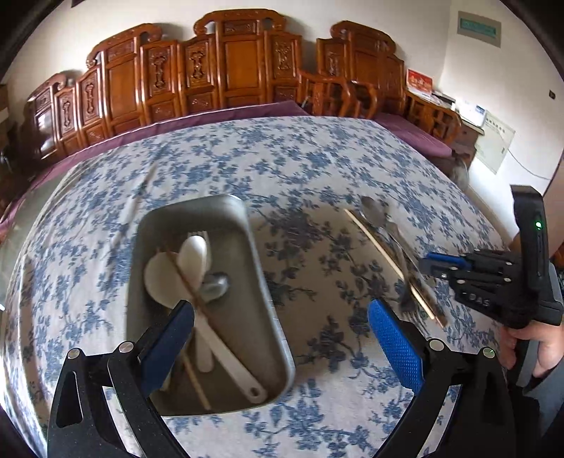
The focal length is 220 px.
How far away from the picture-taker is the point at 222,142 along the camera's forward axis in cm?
44.0

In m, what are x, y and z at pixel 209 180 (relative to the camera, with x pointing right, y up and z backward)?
(-0.121, 0.099, -0.339)

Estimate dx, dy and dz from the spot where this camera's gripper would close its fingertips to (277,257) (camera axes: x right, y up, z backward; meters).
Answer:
(-0.004, 0.015, -0.114)

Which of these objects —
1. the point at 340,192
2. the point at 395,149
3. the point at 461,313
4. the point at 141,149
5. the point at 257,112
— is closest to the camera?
the point at 461,313

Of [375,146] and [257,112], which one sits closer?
[375,146]

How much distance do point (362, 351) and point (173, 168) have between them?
0.42m

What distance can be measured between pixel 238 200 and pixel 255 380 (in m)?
0.17

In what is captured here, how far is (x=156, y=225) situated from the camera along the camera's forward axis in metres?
0.22

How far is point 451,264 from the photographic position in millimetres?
176

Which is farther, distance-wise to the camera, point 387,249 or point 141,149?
point 141,149

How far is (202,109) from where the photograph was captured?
975 millimetres

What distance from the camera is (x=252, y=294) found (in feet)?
0.70

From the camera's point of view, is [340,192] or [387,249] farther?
[340,192]

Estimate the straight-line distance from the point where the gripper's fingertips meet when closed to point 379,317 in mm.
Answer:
60

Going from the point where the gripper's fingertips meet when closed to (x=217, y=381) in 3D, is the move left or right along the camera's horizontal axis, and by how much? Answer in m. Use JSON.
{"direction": "left", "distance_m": 0.055}

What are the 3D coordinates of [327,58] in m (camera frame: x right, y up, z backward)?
(0.276, 1.094, -0.942)

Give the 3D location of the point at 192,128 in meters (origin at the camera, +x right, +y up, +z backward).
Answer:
(-0.251, 0.313, -0.514)

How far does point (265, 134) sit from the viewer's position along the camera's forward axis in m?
0.47

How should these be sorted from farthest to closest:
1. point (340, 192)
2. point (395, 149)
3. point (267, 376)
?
point (395, 149)
point (340, 192)
point (267, 376)

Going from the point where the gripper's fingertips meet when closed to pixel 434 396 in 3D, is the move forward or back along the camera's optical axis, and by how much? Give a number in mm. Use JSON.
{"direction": "back", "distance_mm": 91}

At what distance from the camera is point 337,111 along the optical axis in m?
0.77

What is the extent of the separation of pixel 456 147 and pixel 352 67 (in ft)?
2.93

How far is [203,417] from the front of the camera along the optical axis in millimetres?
129

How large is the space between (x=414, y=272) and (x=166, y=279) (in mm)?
283

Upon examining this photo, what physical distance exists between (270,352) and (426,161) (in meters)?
0.59

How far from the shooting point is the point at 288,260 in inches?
9.55

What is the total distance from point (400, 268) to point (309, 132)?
0.41m
